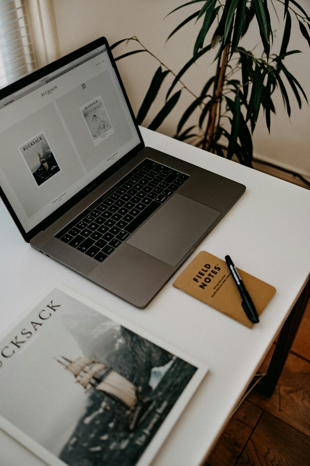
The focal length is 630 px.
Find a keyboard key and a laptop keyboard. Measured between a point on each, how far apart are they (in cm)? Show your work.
Keyboard key: at (142, 217), depth ≈ 102.1 cm
Laptop keyboard: at (121, 209), depth ≈ 103.0 cm
Difference across the image ≈ 3.6 cm
Depth difference = 103.0 - 102.1 = 0.9 cm
Straight-line distance = √(difference across the image² + depth difference²) = √(3.6² + 0.9²) = 3.7 cm
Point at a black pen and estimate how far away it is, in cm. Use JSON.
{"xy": [243, 292], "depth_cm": 91.4}
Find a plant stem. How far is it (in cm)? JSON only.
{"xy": [217, 97], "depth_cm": 135.7}
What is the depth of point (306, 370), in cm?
144.1
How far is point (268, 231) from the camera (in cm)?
102.0
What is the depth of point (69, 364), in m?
0.846
